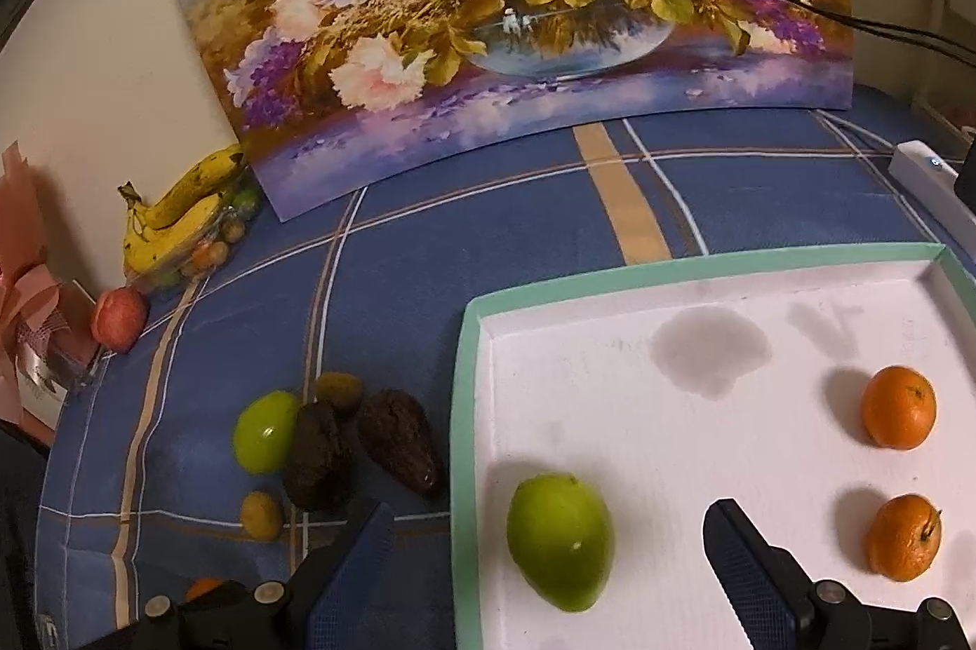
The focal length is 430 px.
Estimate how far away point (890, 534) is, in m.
0.120
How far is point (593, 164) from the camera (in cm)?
28.1
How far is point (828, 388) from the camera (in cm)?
17.6
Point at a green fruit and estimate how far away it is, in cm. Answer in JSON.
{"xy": [559, 552], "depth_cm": 13.8}
